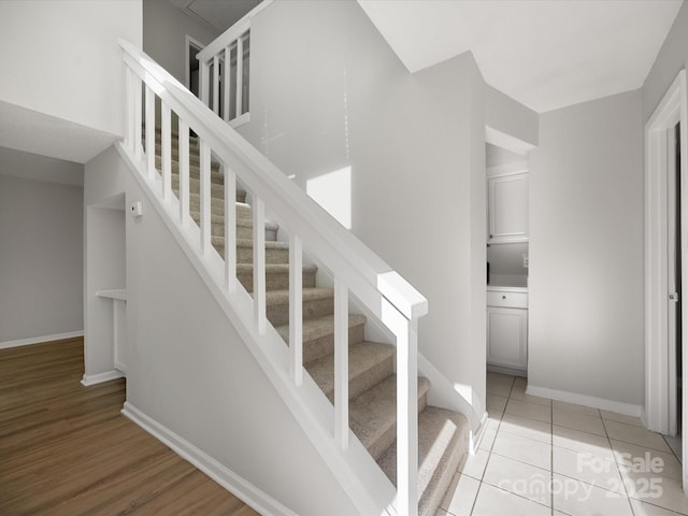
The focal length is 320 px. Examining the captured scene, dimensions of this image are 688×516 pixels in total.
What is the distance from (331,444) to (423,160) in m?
1.66

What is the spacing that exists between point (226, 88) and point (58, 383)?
3.24 metres

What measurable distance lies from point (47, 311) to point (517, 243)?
6.04m

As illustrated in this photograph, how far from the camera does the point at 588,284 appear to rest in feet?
8.10

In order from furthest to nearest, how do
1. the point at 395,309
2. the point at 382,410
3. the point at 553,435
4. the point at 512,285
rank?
the point at 512,285, the point at 553,435, the point at 382,410, the point at 395,309

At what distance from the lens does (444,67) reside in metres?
1.99

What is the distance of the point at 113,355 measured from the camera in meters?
2.84

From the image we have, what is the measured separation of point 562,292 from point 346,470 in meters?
2.31

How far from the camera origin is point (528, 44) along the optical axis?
6.04ft

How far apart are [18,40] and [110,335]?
2157mm

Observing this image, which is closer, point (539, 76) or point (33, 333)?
point (539, 76)

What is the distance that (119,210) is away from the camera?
2830 mm

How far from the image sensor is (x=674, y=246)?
2043mm

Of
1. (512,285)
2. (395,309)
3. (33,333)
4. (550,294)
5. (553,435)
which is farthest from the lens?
(33,333)

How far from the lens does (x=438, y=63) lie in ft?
6.62

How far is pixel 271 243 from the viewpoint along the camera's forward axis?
2.38m

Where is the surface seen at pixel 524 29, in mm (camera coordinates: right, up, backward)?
(962, 1220, -1733)

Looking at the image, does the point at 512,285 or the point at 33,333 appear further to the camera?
the point at 33,333

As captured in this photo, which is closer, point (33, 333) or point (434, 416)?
point (434, 416)

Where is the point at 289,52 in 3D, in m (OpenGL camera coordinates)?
(-0.49, 1.85, -2.91)

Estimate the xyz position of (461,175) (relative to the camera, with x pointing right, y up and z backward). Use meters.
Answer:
(0.69, 0.48, -1.90)

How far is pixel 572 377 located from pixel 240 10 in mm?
5877

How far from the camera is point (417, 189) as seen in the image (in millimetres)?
2078
